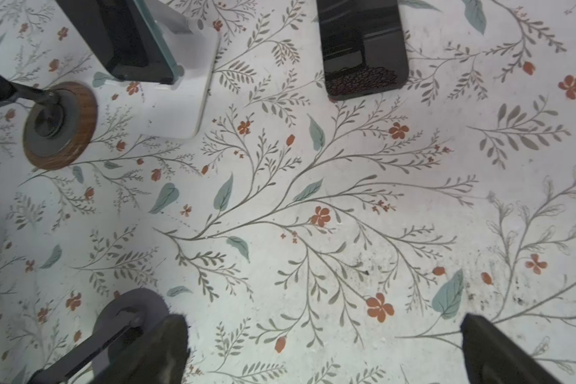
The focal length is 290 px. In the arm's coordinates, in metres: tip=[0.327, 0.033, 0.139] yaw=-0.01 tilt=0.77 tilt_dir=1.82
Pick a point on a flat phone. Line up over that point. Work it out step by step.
Flat phone: pixel (358, 14)
Where the gripper would land: (364, 286)
Error right in the picture ≈ 0.004 m
Error up in the picture ≈ 0.215 m
Picture right, in the arm's axes = (cos(yaw), sin(yaw)) = (cos(-0.01), sin(-0.01)) = (1.000, -0.010)
Picture up, in the arm's axes = (-sin(yaw), cos(yaw)) = (0.010, 1.000)
Move = error right × picture right + error up × picture up = 0.004 × (1.000, -0.010) + 0.215 × (0.010, 1.000) = (0.006, 0.215) m
Goal = tip + move = (0.327, 0.033) + (0.006, 0.215) = (0.333, 0.248) m
Length of the move = √(0.006² + 0.215²) = 0.215 m
Lined up before moving (within 0.02 m)? 0.215 ≥ 0.02, so no
